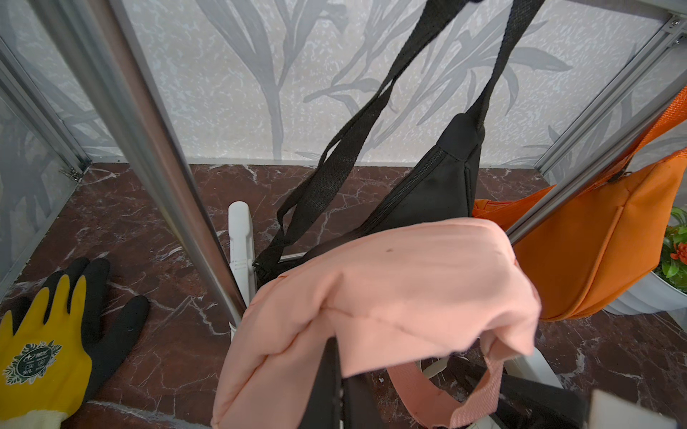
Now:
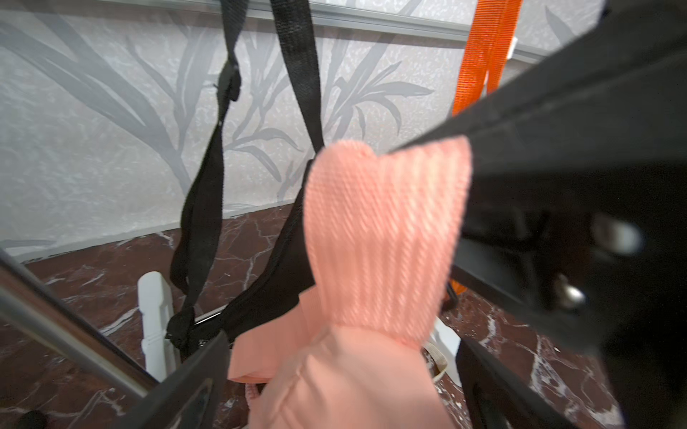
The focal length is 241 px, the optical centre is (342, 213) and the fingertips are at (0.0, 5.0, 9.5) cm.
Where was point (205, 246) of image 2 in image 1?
[325, 188]
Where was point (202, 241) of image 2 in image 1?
[324, 182]
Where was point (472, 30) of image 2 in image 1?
out of view
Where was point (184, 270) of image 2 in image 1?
[292, 206]
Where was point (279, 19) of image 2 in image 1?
out of view
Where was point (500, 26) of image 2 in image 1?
out of view
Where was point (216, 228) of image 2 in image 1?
[344, 174]
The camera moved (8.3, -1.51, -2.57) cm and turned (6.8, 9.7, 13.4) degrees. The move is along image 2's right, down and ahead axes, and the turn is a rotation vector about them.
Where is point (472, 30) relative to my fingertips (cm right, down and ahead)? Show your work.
In image 1: out of view, so can't triangulate
Depth by eye ≈ 22.0 cm
Right of the camera ≈ 12.0 cm
Down from the camera ≈ -15.7 cm
From the fingertips = (right, down, depth) − fingertips = (12.0, -15.7, 22.0) − (0.0, 5.0, 9.5) = (12.0, -20.7, 12.5) cm
Would closing now pinch that exact spot? no
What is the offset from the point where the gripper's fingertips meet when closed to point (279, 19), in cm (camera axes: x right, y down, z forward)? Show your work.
In image 1: out of view, so can't triangulate
Depth by eye ≈ 14.9 cm
Right of the camera ≈ -3.8 cm
Down from the camera ≈ -11.3 cm
From the fingertips = (right, down, depth) − fingertips = (-3.8, -11.3, 14.9) − (0.0, 5.0, 9.5) = (-3.8, -16.3, 5.4) cm
Would closing now pinch that exact spot? no
